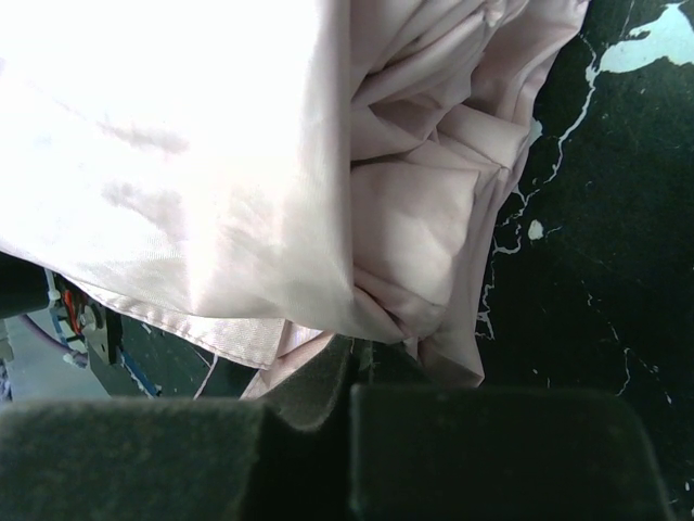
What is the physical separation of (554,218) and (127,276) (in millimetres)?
97

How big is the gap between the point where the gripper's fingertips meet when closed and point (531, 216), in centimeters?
6.2

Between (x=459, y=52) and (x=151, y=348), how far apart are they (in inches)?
11.50

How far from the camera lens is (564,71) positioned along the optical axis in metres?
0.10

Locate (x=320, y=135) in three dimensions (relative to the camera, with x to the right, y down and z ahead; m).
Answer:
(-0.004, -0.018, 0.070)

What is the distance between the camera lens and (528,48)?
0.308 feet

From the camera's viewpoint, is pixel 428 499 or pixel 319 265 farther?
pixel 319 265

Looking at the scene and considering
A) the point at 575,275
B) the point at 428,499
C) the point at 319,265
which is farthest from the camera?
the point at 575,275

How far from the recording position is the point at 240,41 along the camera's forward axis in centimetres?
7.2

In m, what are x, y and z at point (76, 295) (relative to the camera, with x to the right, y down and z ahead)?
(-0.206, 0.027, 0.378)

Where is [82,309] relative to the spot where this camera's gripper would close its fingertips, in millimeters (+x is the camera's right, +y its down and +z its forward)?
(-207, 19, 229)

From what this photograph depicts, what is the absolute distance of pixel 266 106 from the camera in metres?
0.07

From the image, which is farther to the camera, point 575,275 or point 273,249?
point 575,275

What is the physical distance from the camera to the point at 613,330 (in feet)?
0.34

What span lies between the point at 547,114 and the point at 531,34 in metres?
0.02

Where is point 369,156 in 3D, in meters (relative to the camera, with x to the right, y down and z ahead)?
(0.004, -0.019, 0.087)

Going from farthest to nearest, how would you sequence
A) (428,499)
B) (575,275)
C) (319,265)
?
(575,275)
(319,265)
(428,499)

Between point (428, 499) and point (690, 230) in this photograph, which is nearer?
point (428, 499)

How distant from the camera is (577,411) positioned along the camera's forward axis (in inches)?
1.26

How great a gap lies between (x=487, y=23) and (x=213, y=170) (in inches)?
2.15

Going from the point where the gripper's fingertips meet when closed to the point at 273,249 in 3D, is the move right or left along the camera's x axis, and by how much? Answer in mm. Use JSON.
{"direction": "left", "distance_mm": 19}

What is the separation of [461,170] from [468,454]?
0.07 metres

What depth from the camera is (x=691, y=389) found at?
93mm

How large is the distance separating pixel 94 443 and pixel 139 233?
75 mm

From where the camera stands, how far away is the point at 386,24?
7.3cm

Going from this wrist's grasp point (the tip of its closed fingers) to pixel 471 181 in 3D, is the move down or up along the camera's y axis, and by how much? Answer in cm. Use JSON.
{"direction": "up", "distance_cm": 3.5}

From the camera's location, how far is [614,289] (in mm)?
100
